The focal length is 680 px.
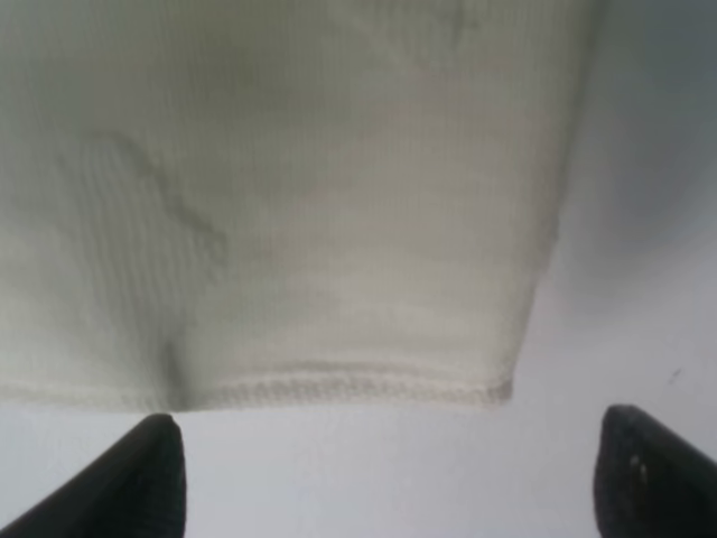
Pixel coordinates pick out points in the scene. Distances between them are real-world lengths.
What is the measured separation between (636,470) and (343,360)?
54 millimetres

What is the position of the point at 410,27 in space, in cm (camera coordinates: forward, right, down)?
(10.3, 0.7, -3.7)

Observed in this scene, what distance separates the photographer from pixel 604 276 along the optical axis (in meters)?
0.139

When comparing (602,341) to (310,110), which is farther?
(602,341)

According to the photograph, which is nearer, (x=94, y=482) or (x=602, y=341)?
(x=94, y=482)

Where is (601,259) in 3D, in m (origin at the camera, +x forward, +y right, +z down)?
(0.137, 0.047, -0.003)

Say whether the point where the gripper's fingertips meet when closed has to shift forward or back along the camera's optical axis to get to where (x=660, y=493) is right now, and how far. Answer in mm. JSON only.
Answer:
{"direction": "back", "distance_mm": 24}

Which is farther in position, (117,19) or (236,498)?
(236,498)

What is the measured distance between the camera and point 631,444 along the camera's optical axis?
0.108 metres

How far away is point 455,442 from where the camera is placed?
0.162 m

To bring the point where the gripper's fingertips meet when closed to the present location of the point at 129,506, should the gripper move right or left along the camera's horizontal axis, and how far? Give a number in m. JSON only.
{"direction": "left", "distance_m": 0.037}

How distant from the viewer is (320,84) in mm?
107

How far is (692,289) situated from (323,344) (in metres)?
0.077

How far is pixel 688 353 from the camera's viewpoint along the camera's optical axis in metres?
0.150

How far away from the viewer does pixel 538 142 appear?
0.115 metres

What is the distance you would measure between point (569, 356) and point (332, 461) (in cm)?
6.1

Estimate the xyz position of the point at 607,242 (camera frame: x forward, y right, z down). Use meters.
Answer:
(0.135, 0.048, -0.006)

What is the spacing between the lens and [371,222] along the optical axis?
0.120 metres

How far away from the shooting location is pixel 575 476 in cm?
17.0

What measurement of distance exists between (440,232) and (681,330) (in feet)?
0.207

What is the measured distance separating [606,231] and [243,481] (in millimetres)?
102

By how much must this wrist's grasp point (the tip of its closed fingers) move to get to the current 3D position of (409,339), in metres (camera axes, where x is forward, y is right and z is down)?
(0.007, 0.005, -0.017)

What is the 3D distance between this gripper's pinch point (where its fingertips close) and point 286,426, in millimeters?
41

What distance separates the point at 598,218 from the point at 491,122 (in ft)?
0.114

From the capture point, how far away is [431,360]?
13.4 cm
